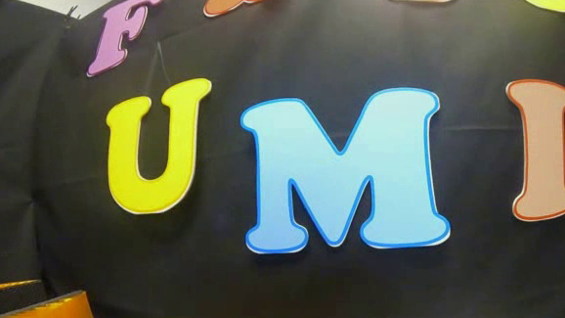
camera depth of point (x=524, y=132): 427 mm
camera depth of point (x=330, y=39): 564 mm
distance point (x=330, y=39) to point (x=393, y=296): 558 mm
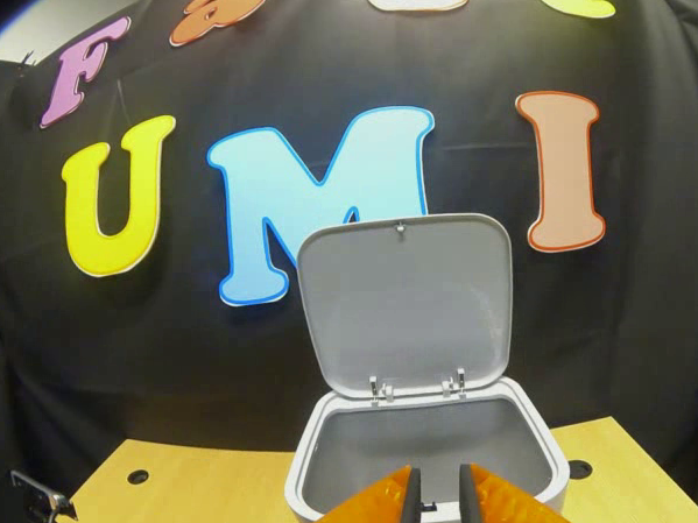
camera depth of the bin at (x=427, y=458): 371 mm
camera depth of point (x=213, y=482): 544 mm
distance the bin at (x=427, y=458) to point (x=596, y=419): 435 mm
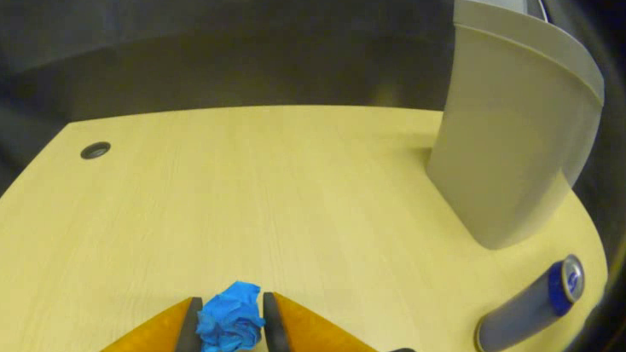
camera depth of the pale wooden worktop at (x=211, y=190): 305 mm
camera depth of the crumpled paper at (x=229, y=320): 101 mm
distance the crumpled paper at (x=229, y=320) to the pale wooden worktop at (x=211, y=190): 228 mm
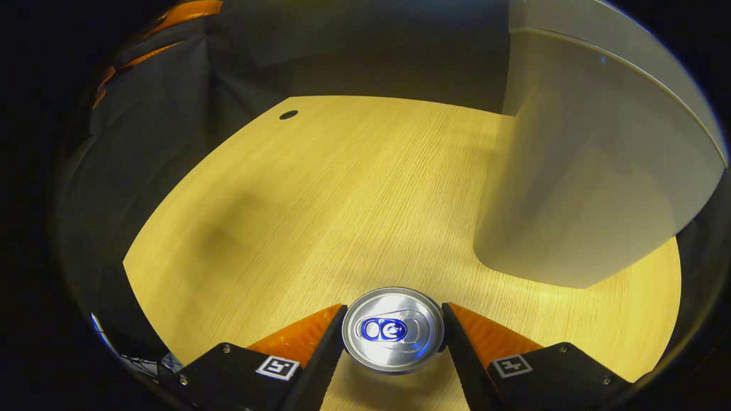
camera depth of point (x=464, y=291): 199 mm
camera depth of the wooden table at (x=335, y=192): 322 mm
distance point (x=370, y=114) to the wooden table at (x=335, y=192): 259 mm
